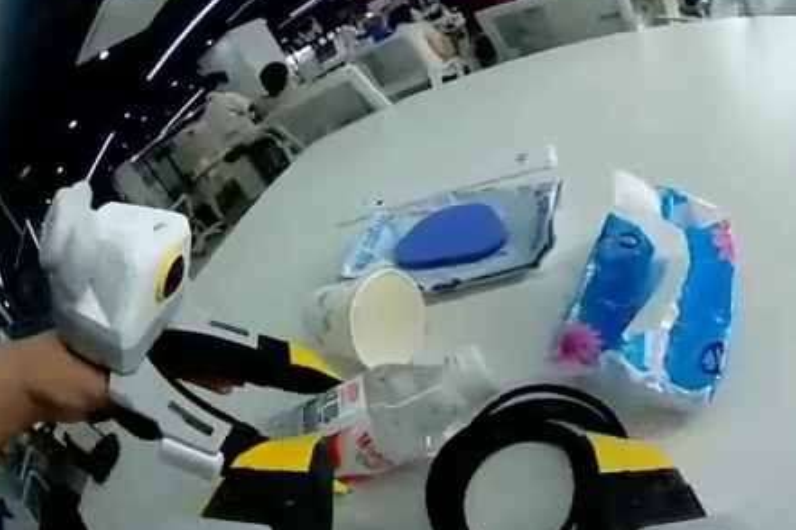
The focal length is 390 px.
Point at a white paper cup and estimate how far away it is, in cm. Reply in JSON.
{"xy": [367, 318], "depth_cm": 26.3}
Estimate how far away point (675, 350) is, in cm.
17.9
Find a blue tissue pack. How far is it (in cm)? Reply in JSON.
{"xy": [648, 318], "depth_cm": 16.4}
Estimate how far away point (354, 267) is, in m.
0.37
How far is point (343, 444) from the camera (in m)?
0.20
